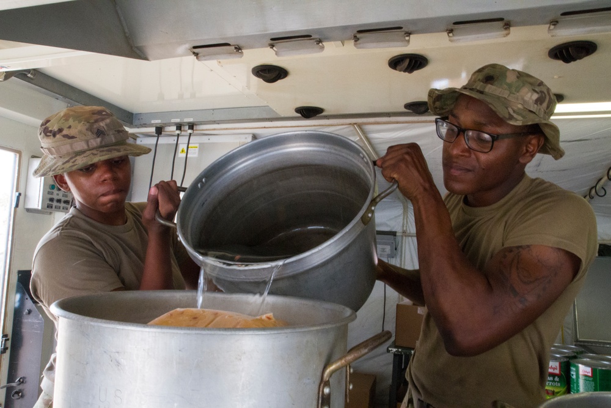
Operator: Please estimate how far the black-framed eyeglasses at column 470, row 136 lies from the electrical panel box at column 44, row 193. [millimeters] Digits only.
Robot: 1827
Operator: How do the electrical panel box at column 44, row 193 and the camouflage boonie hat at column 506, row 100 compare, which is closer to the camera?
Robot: camouflage boonie hat
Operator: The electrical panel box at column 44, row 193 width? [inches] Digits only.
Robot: 6.4
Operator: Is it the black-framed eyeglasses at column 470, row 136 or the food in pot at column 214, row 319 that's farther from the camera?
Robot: black-framed eyeglasses
